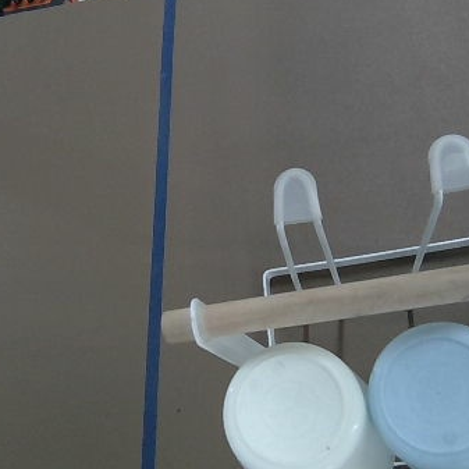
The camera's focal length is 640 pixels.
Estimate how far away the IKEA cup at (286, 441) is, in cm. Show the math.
True span ≈ 5.3 cm
Edges: (240, 460), (366, 409)
Span in pixels = sqrt((366 - 240)^2 + (460 - 409)^2) = 136 px
Distance = focal length * true span / span in pixels = 640 * 5.3 / 136 = 24.9 cm
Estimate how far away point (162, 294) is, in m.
0.46
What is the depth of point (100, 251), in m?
0.48
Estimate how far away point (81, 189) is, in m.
0.50
